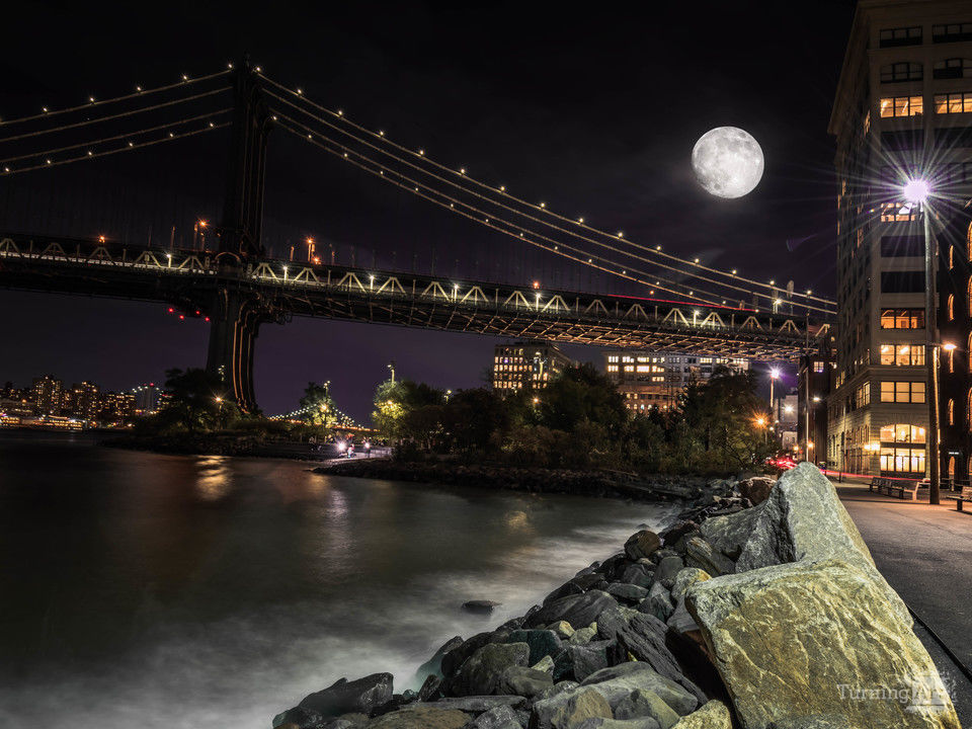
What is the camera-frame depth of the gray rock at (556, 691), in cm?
482.6
